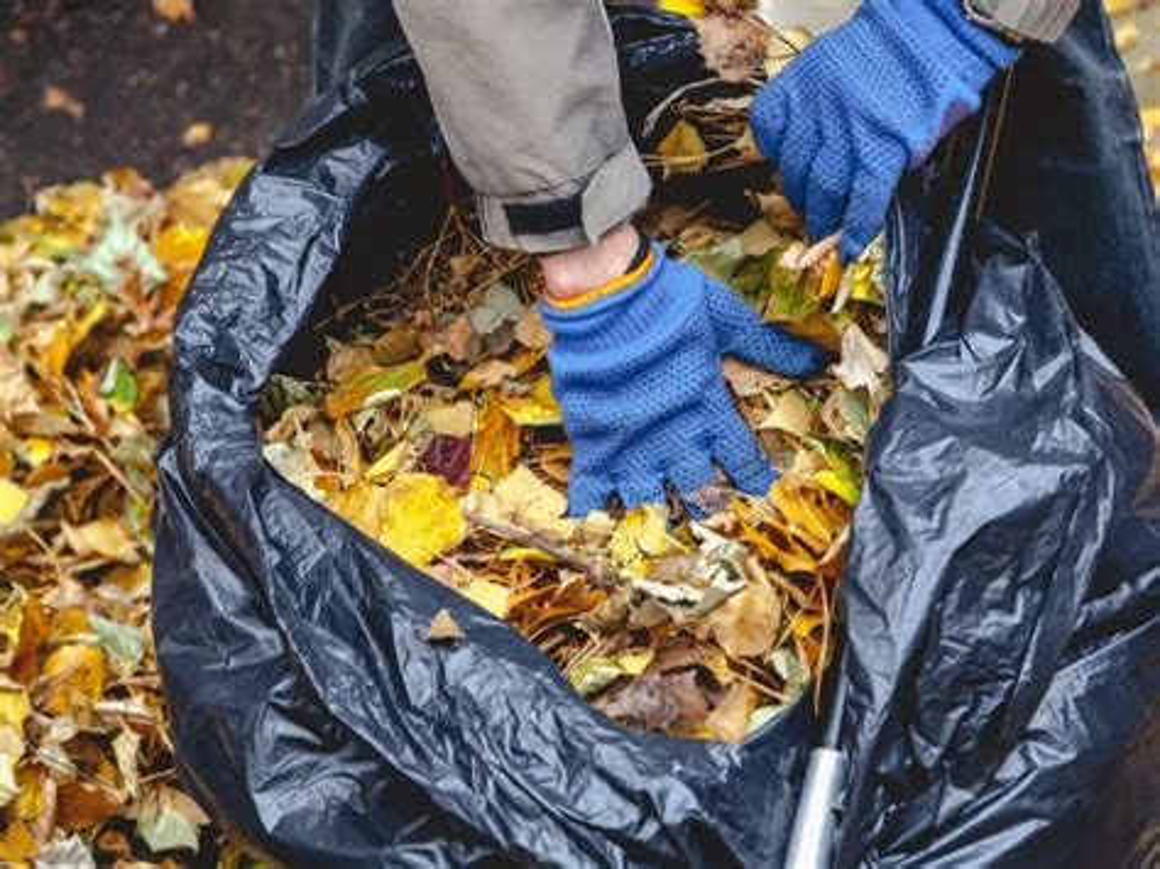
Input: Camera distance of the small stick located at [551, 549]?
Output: ~1.67 meters
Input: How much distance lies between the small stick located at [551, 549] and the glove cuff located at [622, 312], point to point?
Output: ~0.15 meters
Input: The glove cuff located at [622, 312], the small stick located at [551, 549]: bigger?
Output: The small stick
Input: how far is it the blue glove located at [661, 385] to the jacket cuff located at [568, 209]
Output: ~0.13 meters
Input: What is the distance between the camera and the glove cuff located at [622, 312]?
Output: ~1.67 meters
